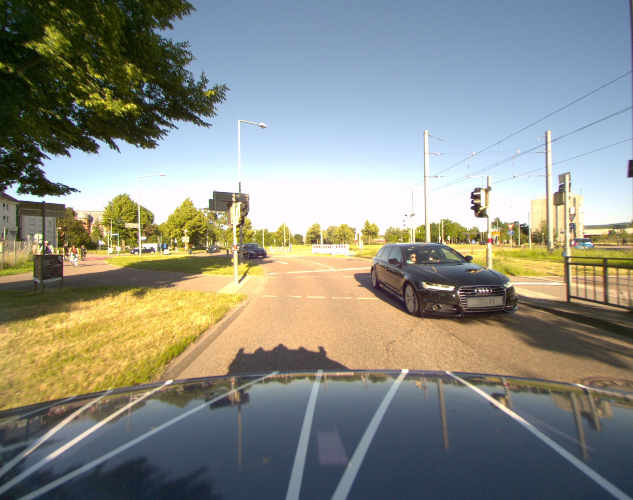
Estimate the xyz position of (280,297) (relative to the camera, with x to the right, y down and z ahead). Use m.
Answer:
(-1.11, 1.45, 7.79)

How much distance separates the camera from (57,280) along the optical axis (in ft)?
28.7

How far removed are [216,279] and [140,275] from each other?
5.37m

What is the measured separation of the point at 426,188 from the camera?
16.5m

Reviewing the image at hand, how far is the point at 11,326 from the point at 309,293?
659 cm

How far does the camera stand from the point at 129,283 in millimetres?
11312

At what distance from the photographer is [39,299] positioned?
8196mm

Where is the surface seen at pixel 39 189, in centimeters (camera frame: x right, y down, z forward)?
(-810, -179, 747)

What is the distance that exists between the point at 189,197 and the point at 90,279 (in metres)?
50.9

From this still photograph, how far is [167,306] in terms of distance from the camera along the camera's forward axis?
6.68m

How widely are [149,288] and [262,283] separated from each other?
13.9ft

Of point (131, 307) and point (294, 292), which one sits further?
point (294, 292)

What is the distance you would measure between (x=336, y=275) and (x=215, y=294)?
5444 mm

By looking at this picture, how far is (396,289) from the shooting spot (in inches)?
235

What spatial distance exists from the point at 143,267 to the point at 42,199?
10.3 meters

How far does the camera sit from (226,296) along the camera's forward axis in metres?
7.63

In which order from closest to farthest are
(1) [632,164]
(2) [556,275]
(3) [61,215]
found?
(1) [632,164] → (3) [61,215] → (2) [556,275]

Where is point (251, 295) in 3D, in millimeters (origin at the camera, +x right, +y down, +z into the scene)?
(-2106, 1471, 8253)

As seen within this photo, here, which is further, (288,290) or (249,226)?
(249,226)

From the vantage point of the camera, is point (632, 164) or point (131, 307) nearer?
point (632, 164)

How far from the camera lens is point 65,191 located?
8464 millimetres

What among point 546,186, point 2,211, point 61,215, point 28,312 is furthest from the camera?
point 2,211

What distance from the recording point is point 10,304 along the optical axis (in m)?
7.20
